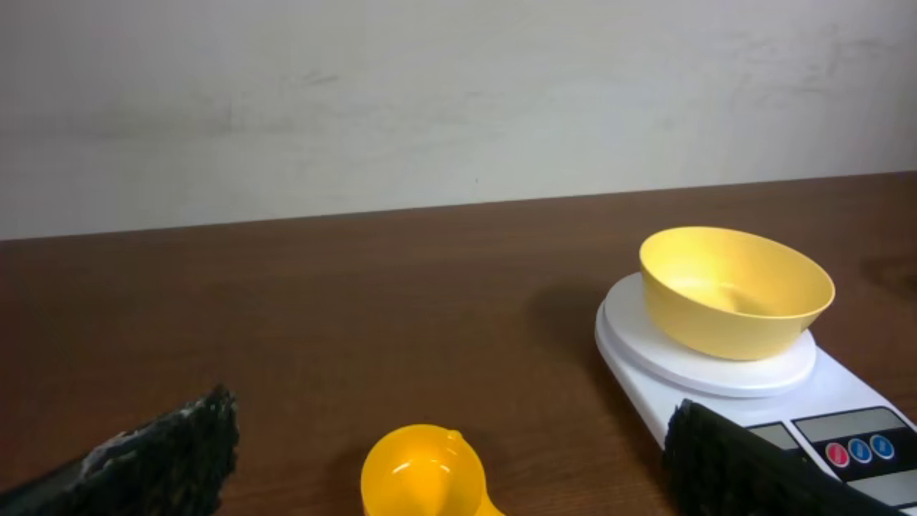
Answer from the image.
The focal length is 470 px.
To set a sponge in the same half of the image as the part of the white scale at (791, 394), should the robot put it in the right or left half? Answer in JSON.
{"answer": "right"}

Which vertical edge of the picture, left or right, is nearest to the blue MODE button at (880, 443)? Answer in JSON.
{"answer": "right"}

